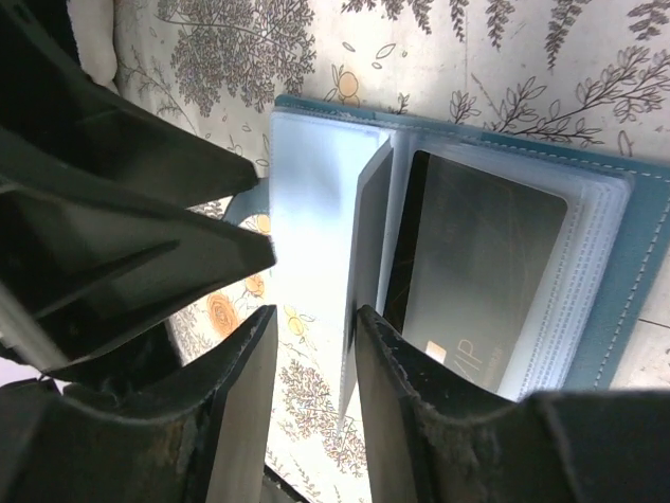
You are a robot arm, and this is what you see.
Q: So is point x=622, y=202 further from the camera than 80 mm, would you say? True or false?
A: true
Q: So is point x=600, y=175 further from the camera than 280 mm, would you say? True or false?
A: false
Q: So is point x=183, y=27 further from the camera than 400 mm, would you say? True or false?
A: false
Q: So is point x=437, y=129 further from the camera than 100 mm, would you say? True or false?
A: true
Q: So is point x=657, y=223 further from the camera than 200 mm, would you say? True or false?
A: false
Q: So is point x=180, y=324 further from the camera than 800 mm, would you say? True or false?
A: false
